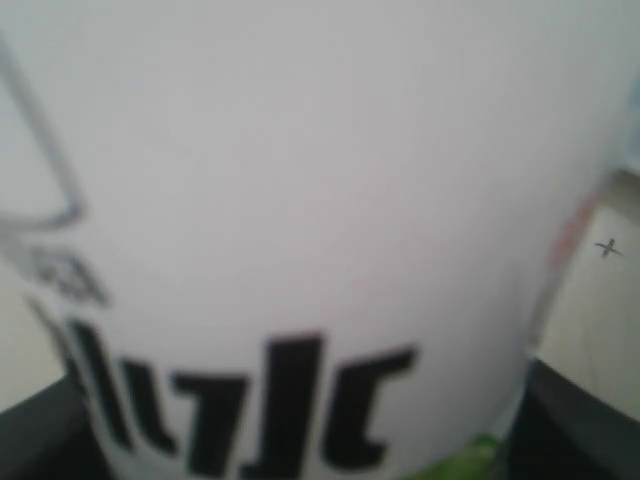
3D dist the spot at pixel (48, 379) to the spot at pixel (52, 369):
0.4 cm
3D dist the spot at pixel (35, 352) to the spot at pixel (588, 265):
19.8 cm
the spot at pixel (625, 194) distance from lens:
18.5 cm
the spot at pixel (58, 368) depth from viewpoint:
17.6 cm
